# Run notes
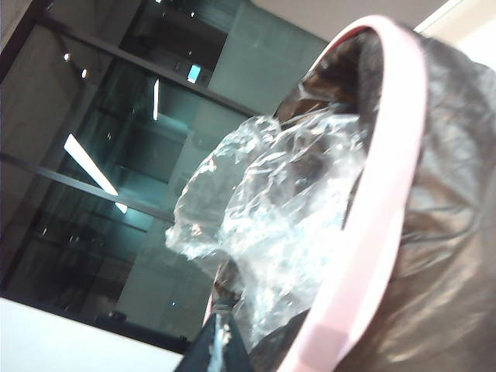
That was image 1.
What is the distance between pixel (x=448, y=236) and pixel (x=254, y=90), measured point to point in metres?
3.05 meters
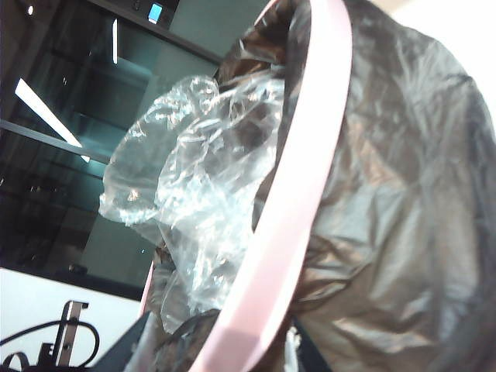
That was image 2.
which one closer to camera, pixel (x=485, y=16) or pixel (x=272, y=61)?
pixel (x=272, y=61)
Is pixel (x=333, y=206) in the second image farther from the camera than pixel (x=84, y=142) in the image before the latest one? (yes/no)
no
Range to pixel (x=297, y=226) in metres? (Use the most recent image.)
0.10 meters
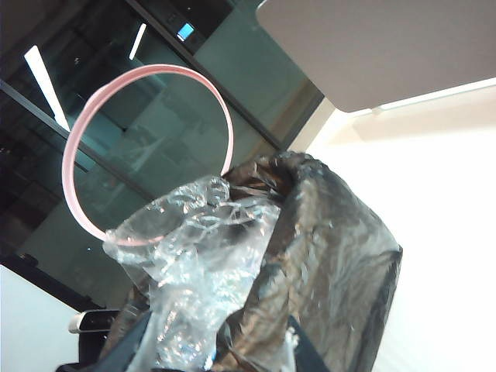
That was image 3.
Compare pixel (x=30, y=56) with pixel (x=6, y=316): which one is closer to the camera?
pixel (x=6, y=316)
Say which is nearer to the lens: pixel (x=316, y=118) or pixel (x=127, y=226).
pixel (x=127, y=226)
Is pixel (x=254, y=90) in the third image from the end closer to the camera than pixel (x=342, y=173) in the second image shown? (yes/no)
no
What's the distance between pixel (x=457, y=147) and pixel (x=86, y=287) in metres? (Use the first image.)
3.31 meters
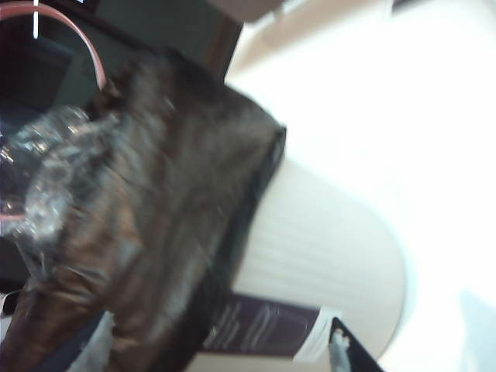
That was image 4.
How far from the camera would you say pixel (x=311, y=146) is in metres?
0.48 meters
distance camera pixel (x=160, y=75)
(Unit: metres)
0.19 meters
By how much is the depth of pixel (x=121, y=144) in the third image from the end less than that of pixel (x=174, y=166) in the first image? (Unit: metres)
2.75 meters
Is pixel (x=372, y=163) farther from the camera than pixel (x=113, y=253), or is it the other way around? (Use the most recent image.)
pixel (x=372, y=163)
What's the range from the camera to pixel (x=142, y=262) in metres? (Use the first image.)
2.71 meters
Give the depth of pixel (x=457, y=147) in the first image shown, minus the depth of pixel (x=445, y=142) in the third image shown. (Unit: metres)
-0.44 meters
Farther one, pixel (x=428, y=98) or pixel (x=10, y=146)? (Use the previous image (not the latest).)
pixel (x=10, y=146)
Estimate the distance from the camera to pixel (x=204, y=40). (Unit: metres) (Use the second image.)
2.84 meters
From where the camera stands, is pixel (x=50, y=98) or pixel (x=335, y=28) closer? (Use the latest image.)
pixel (x=335, y=28)
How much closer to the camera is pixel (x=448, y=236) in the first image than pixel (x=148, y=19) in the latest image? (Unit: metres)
2.67 meters
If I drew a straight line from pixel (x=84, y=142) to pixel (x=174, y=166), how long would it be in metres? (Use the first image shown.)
0.87 meters
